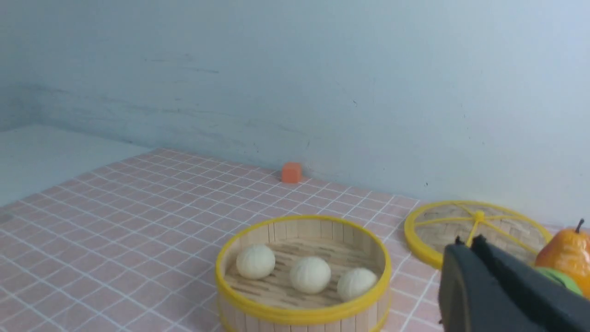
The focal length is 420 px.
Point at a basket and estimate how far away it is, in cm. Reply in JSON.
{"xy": [263, 307], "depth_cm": 46.0}
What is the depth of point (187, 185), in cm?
94.9
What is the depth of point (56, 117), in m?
1.286
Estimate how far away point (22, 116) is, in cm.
137.4
